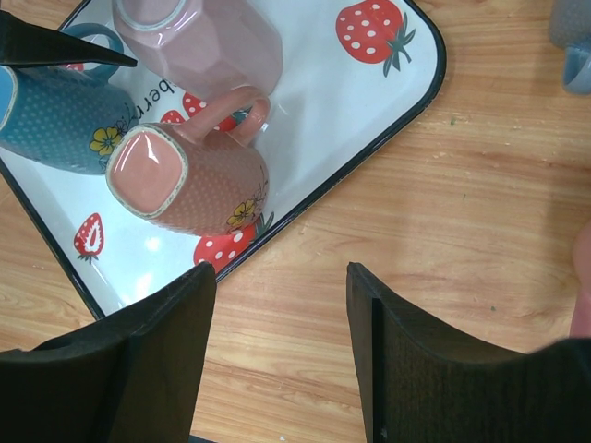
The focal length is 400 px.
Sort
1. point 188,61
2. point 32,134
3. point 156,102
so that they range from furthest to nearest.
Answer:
point 156,102
point 32,134
point 188,61

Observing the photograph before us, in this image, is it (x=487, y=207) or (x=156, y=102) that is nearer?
(x=487, y=207)

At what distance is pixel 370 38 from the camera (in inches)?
11.53

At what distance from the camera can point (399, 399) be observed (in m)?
0.073

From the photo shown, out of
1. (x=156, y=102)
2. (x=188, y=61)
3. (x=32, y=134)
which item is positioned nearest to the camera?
(x=188, y=61)

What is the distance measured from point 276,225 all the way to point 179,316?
0.200 meters

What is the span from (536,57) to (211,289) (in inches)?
10.65

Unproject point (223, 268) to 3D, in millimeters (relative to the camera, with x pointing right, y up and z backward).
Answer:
(-56, -37, -313)

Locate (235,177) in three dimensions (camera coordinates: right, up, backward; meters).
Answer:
(-0.039, 0.029, -0.259)

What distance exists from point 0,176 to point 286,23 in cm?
31.6

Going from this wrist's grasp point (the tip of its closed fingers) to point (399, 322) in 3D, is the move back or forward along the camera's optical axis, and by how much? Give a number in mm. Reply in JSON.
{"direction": "back", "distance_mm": 62}

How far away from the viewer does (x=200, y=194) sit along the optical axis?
9.24 inches

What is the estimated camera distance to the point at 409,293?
29.3cm

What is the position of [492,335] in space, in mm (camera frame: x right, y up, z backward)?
(139, -81, -279)

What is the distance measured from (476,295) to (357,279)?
0.637 feet

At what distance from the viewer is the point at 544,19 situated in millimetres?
268

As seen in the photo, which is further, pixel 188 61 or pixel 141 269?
pixel 141 269

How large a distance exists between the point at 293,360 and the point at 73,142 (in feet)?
0.772

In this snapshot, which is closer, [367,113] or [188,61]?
[188,61]

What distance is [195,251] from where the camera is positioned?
333 millimetres

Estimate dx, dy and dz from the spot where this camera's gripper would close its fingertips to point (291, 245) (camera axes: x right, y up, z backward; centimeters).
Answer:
(0.3, 0.0, -16.6)

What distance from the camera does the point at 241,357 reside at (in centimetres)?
32.7

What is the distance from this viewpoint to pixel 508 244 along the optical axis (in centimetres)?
27.6

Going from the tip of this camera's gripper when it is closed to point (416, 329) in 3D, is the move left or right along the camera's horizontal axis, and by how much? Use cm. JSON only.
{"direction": "right", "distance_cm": 3.1}

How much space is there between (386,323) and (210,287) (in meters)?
0.070

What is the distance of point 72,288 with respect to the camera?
0.369 meters

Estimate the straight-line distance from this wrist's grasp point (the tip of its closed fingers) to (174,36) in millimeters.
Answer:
151
